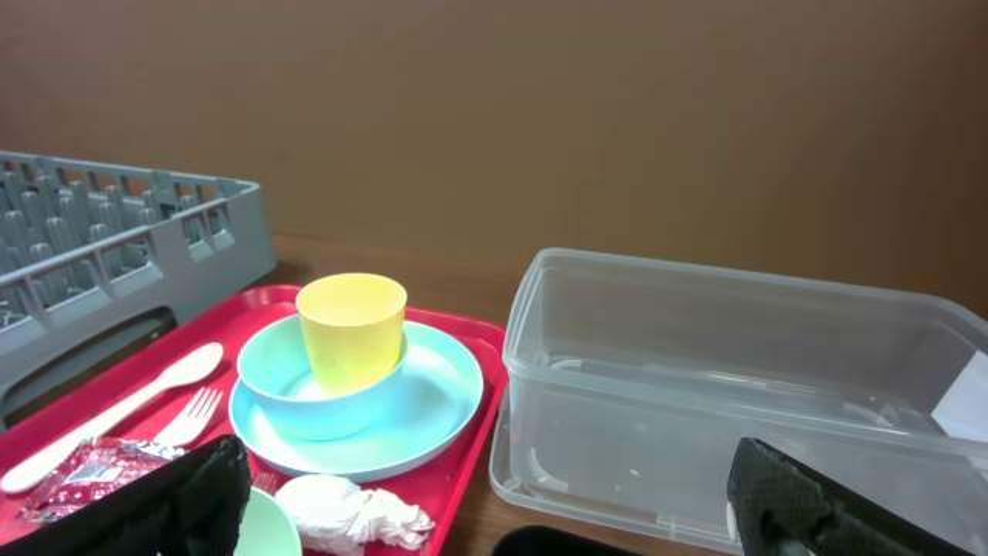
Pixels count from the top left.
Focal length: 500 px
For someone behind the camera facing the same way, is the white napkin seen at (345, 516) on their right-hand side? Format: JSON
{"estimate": "no"}

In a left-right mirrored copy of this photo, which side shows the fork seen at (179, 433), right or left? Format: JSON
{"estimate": "right"}

